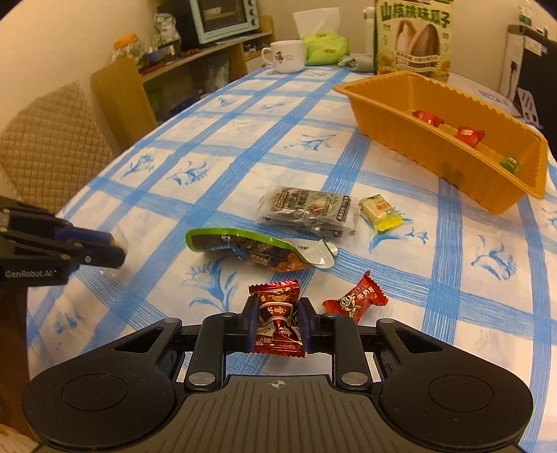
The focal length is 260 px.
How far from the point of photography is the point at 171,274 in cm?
21.2

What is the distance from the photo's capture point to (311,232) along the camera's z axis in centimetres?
21.9

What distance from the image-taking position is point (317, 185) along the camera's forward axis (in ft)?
0.854

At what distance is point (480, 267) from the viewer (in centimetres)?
17.6

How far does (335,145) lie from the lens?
0.308m

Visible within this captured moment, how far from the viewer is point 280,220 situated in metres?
0.217

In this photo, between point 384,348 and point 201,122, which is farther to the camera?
point 201,122

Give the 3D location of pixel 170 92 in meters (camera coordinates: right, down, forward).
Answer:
(-0.579, -0.796, 1.150)

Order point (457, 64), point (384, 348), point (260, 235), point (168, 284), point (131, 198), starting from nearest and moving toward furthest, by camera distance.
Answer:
point (384, 348) < point (260, 235) < point (168, 284) < point (131, 198) < point (457, 64)

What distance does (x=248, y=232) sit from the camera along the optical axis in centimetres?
18.7

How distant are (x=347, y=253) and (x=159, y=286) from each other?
16.0 cm

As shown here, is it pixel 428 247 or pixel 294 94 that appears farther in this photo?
pixel 294 94

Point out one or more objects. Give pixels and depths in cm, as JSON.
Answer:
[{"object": "grey packet", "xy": [306, 209], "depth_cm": 21.2}, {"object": "dark red candy", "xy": [277, 321], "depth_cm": 12.8}, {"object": "orange tray", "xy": [435, 153], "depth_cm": 23.2}, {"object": "yellow sweet", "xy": [379, 213], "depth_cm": 21.3}, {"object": "mug", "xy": [287, 56], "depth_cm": 51.7}, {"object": "green-edged pouch", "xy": [251, 249], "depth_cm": 19.0}]

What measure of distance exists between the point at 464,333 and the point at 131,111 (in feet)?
3.649

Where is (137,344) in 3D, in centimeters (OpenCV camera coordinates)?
(-4.6, 3.4, 7.2)

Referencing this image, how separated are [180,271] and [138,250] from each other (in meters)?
0.064

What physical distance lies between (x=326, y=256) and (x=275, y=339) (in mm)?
74

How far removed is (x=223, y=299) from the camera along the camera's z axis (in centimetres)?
19.3
